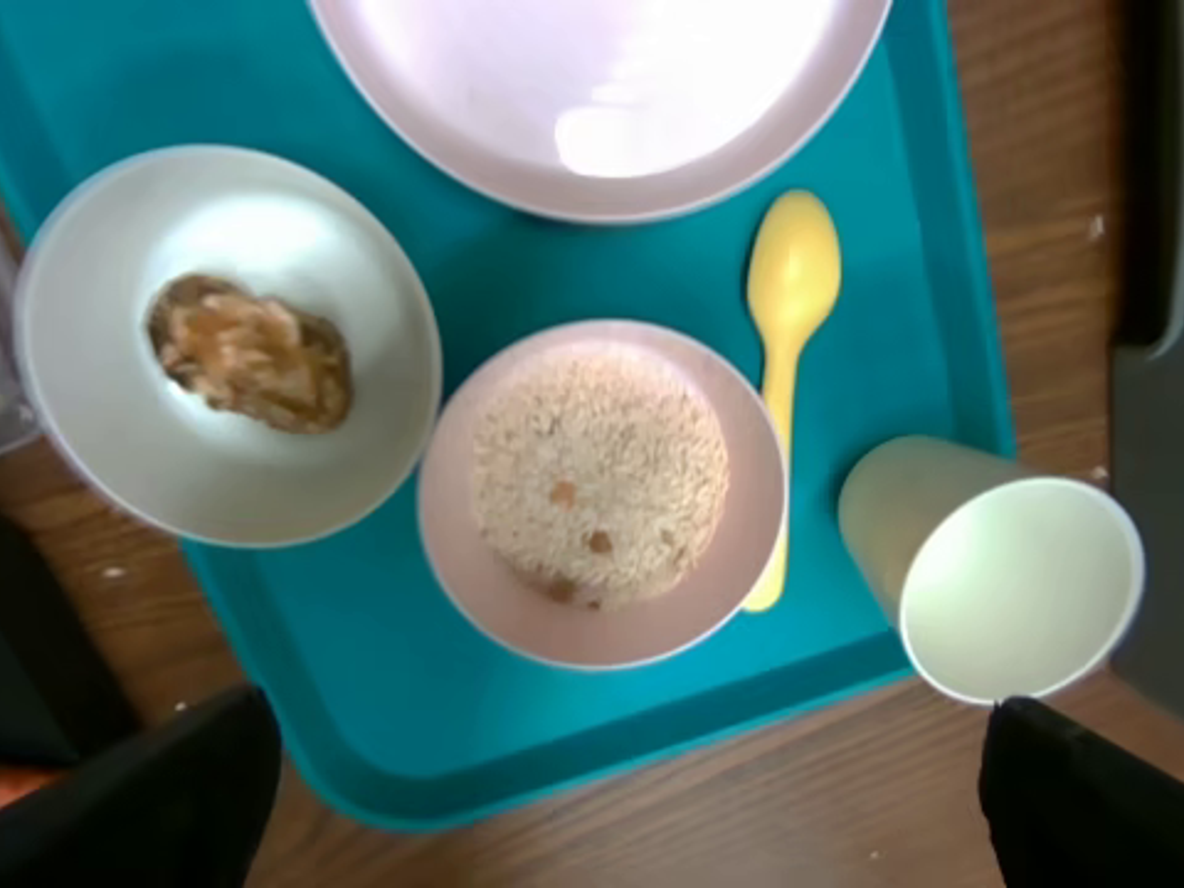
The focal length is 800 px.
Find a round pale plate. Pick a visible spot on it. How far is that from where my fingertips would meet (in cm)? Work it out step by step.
Where the fingertips would meet: pixel (625, 729), depth ≈ 9.5 cm
Round pale plate: pixel (218, 210), depth ≈ 24.8 cm
Ahead = object depth - fingertip depth = 24.8 - 9.5 = 15.3 cm
Right of the fingertips ≈ -12.9 cm
Down from the fingertips ≈ -10.7 cm
Total distance = √(ahead² + right² + down²) = √(15.3² + (-12.9)² + (-10.7)²) = 22.7 cm
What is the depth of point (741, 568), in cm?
28.5
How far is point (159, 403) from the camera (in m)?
0.264
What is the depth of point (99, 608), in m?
0.307
